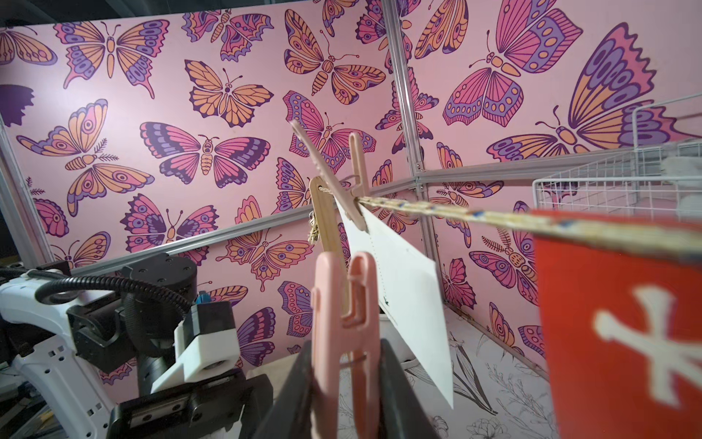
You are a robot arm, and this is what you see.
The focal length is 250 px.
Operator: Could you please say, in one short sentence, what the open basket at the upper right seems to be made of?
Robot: It seems to be made of white metal wire.
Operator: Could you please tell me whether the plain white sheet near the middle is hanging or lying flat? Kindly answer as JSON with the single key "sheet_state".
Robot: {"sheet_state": "hanging"}
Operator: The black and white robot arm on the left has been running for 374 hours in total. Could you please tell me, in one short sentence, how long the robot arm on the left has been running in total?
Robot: It has been running for 374 hours in total.
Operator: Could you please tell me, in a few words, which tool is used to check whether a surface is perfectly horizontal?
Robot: A spirit level
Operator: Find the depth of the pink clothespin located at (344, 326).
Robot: Estimated at 7.9 cm.
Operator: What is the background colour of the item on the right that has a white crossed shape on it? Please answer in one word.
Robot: Red
